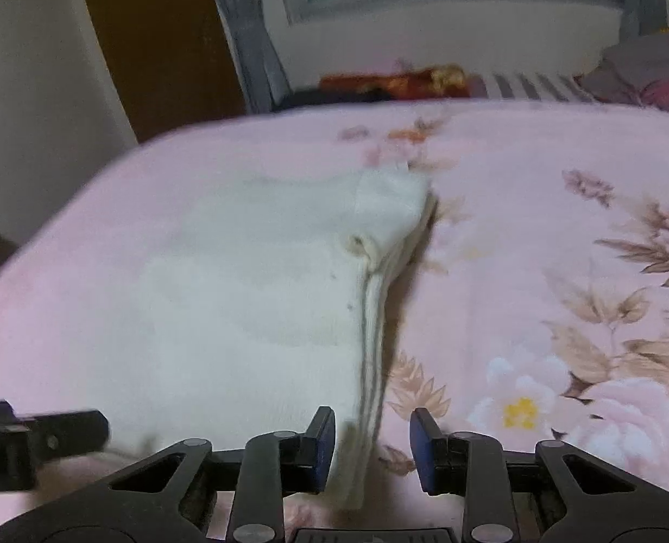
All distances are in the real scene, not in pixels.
distance the point at (304, 292) to the point at (402, 487):
4.1 inches
lens-to-point at (304, 292) distance:
7.9 inches
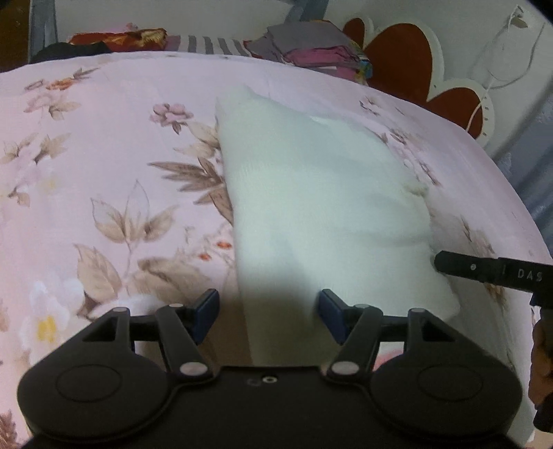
distance the point at (460, 330) to the point at (121, 145):
15.3 inches
lens-to-point at (286, 14) distance:
52.5 inches
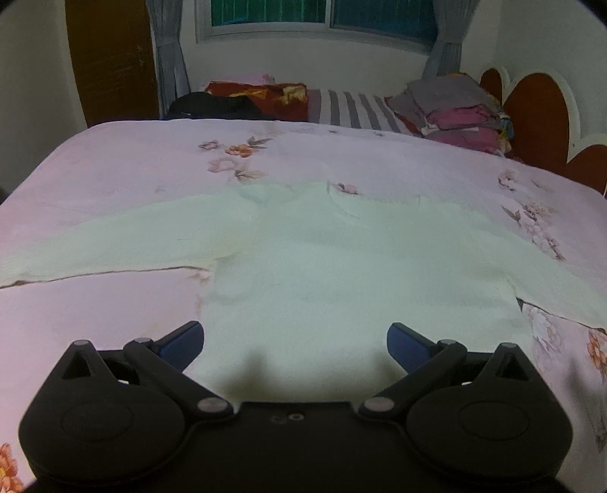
distance the point at (80, 215) to the point at (317, 224):
14.4 inches
lens-to-point at (349, 32) distance:
55.2 inches
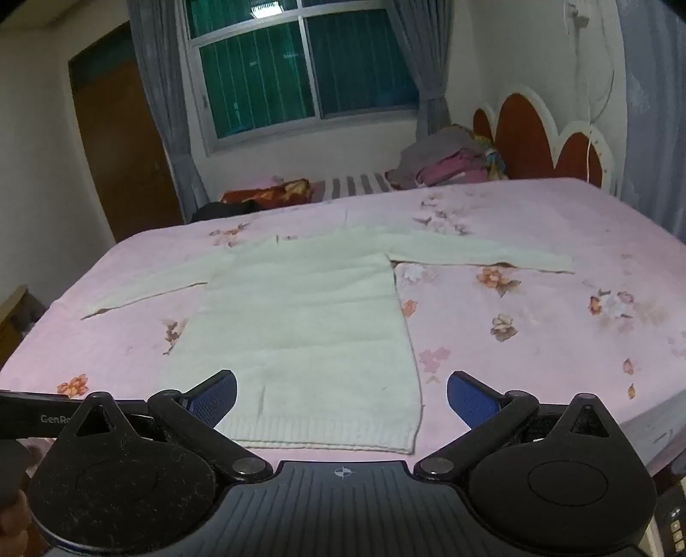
distance the point at (183, 94) to the point at (397, 157):
66.8 inches
lens-to-point at (341, 187) distance:
79.5 inches
